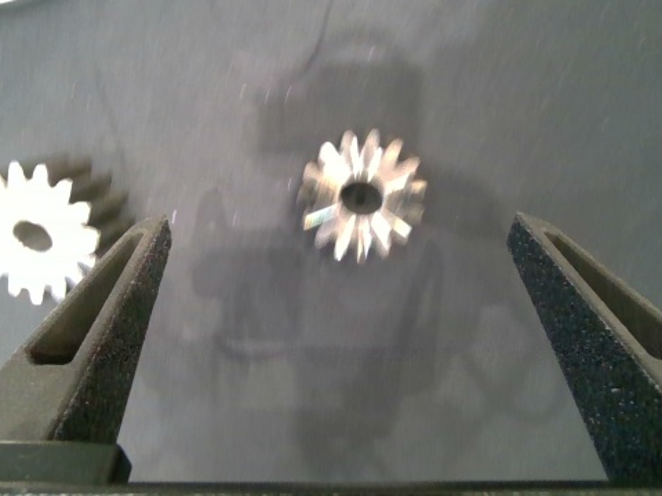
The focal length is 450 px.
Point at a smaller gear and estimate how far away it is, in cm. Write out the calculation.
Pixel: (362, 193)
Endpoints: (299, 196), (422, 196)
Apparent span = 422 - 299 = 123 px
Physical span ≈ 4.1 cm
Depth = focal length * physical span / apparent span = 450 * 4.1 / 123 = 15.0 cm
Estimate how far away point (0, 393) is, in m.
0.071
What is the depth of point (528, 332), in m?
0.185
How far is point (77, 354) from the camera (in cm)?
7.8
